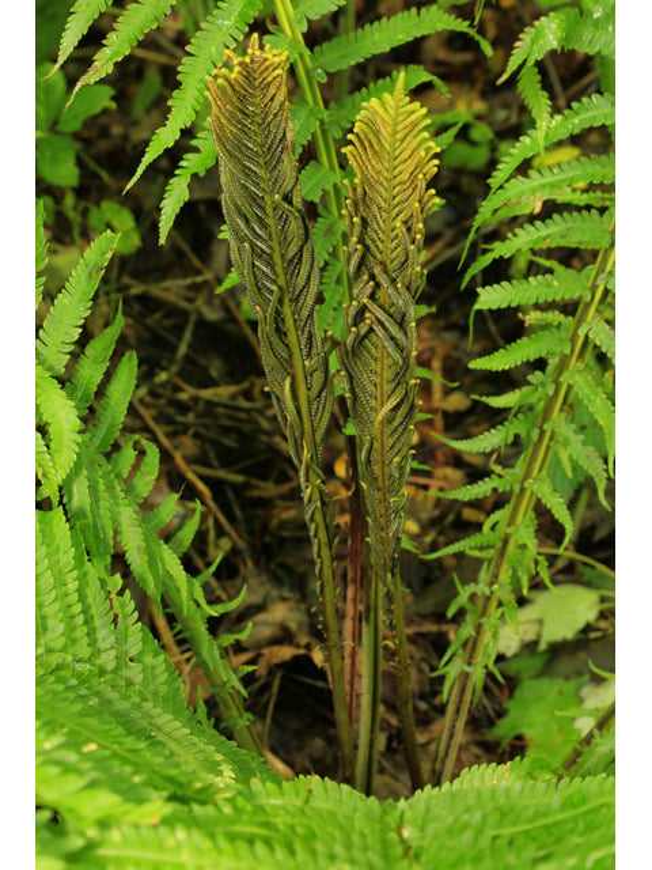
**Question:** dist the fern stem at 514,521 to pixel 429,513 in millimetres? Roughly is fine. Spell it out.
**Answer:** One hundred sixty-six millimetres.

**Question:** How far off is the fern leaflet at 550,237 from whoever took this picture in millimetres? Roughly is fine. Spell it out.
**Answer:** Five hundred twenty-three millimetres.

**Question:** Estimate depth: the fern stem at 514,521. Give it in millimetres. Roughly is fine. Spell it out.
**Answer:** Five hundred seventy-four millimetres.

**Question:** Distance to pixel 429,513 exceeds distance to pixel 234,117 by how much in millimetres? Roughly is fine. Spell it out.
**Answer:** Three hundred fifty-seven millimetres.

